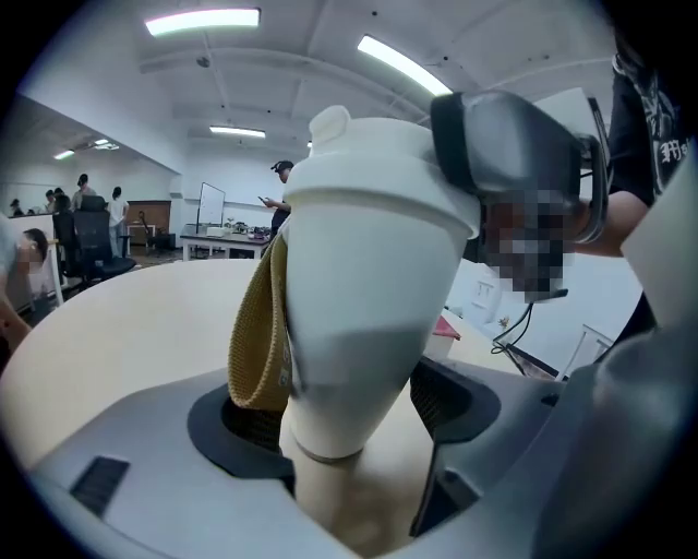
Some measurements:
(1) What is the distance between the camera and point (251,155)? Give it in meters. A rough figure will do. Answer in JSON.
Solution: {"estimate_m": 3.7}
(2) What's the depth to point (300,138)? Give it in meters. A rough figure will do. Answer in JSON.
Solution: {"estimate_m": 3.5}
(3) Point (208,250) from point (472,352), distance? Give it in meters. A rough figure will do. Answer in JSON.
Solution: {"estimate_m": 5.5}
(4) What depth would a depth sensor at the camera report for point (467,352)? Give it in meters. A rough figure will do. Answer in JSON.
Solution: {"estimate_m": 0.3}
